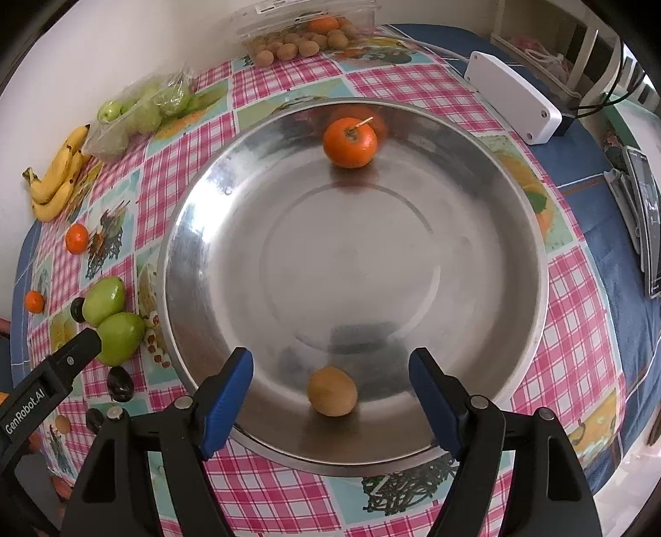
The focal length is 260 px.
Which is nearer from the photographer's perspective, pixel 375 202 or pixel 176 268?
pixel 176 268

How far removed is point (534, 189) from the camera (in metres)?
0.15

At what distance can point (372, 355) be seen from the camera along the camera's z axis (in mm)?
137

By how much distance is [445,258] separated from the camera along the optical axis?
14.7 cm

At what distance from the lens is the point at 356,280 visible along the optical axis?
0.15 metres

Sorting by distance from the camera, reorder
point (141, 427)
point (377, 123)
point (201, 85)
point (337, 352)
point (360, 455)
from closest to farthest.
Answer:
1. point (141, 427)
2. point (360, 455)
3. point (337, 352)
4. point (377, 123)
5. point (201, 85)

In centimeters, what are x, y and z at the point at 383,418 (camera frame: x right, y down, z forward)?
(2.9, 8.1, 11.9)

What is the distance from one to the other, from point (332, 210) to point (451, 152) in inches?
3.72

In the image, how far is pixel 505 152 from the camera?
16.8 centimetres

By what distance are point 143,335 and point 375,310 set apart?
17.4cm

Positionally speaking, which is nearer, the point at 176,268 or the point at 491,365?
the point at 491,365

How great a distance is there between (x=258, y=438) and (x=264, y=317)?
73mm

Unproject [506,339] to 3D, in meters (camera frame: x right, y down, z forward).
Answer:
(0.096, 0.037, 0.110)

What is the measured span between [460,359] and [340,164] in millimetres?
144

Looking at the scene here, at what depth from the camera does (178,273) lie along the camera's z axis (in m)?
0.14

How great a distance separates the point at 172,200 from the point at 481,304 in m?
0.26

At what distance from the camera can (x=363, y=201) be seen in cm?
16.8

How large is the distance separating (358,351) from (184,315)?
107 mm

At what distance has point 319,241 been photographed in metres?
0.16

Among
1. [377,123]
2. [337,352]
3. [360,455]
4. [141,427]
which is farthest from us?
[377,123]

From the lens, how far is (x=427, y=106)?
0.631ft

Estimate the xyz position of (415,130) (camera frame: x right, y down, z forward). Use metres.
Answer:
(0.061, -0.101, 0.158)

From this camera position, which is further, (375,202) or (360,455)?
(375,202)
